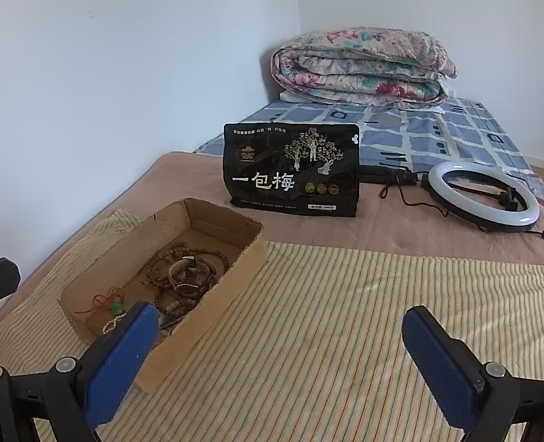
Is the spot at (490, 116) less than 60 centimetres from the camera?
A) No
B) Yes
A
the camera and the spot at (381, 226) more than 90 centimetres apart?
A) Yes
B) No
B
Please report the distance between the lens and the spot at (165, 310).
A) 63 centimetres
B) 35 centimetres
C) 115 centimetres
B
